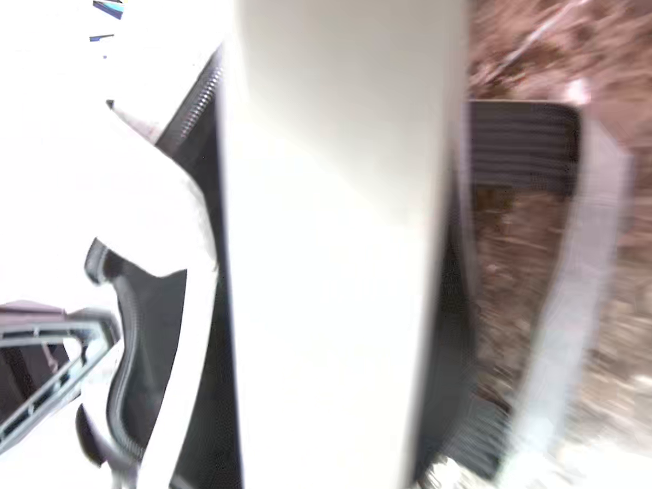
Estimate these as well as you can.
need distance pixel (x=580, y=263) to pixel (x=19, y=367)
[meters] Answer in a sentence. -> A straight line from pixel (x=580, y=263) to pixel (x=19, y=367) would be 0.271 m long.
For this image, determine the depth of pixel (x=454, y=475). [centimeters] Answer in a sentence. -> Pixel (x=454, y=475) is at a depth of 23.3 cm.
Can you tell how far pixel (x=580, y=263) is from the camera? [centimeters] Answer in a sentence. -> From the lens, pixel (x=580, y=263) is about 16.6 cm away.
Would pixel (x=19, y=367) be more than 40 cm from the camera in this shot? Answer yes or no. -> No.
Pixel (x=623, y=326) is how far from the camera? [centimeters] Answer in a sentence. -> The estimated depth of pixel (x=623, y=326) from the camera is 15.5 cm.
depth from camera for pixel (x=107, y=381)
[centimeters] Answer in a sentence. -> The z-distance from the camera to pixel (x=107, y=381) is 17.9 cm.
